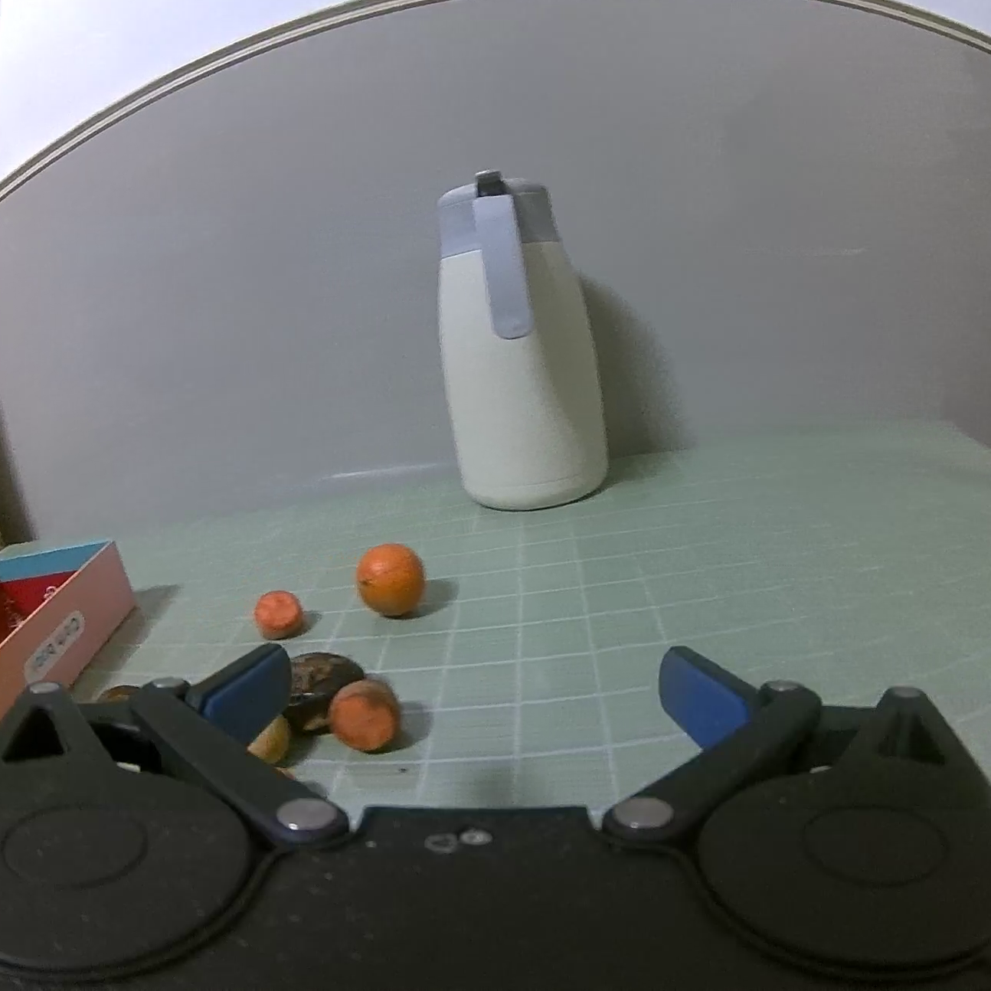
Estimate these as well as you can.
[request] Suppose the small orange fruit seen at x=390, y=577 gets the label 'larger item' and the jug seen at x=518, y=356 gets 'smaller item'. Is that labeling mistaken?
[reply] yes
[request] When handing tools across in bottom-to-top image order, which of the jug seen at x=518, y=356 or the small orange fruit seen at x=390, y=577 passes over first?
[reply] the small orange fruit
